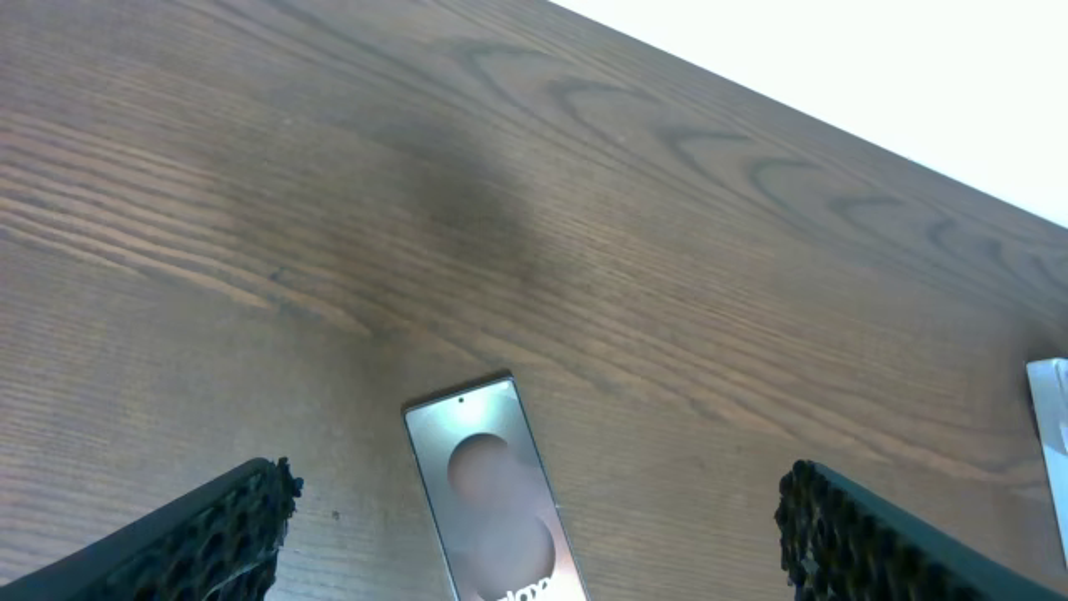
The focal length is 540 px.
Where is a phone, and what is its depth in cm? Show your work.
Position in the image: (506, 548)
Edges: (435, 523), (547, 485)
Size in pixels = √((547 - 435)² + (523 - 485)²) = 118 px
True size ≈ 7.4 cm
Depth = focal length · true size / size in pixels = 540 · 7.4 / 118 = 33.9 cm
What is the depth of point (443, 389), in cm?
35.8
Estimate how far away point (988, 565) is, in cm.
6.3
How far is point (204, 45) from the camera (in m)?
0.38
